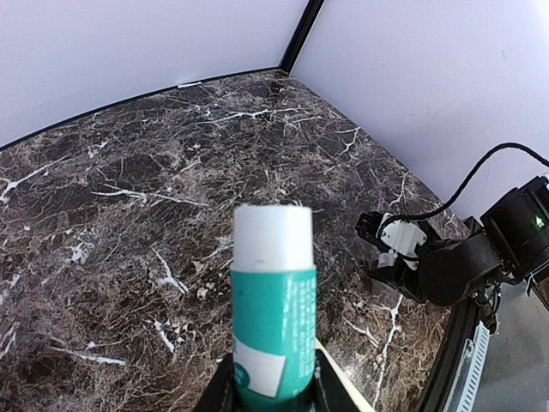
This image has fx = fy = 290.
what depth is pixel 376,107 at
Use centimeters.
76.5cm
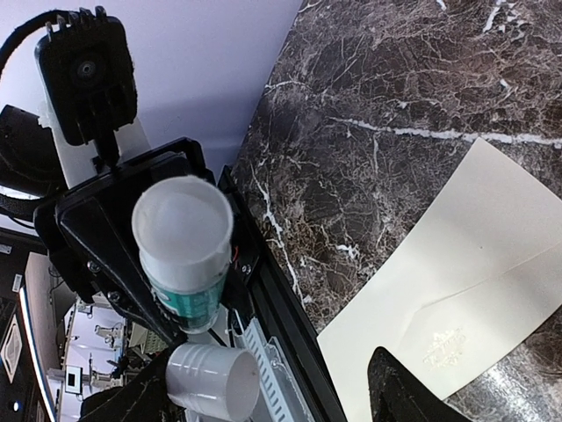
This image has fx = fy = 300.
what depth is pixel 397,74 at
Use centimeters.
24.1cm
